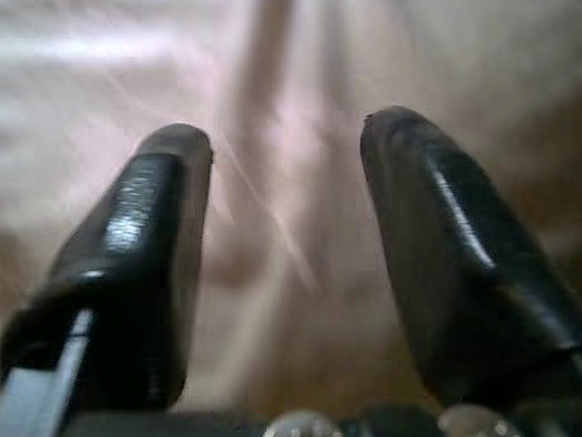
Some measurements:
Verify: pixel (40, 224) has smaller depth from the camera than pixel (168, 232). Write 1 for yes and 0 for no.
0

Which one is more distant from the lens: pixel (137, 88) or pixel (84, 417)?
Pixel (137, 88).

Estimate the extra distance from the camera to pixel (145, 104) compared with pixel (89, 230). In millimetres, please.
131 millimetres.

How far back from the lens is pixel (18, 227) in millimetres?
183 millimetres.

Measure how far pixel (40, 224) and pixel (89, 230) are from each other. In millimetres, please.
138 millimetres.

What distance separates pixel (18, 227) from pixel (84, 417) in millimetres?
154 millimetres.

